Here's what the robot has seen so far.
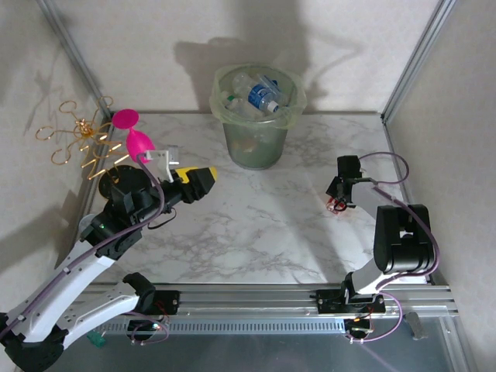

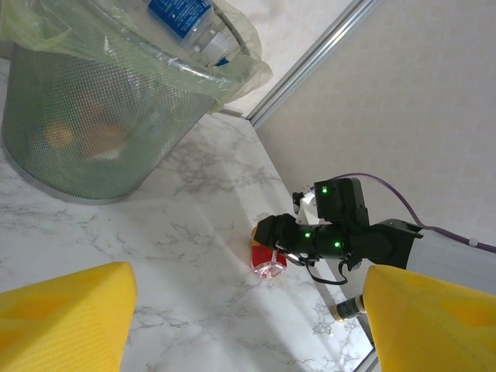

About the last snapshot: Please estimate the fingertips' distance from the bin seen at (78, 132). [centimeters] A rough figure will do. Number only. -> 32
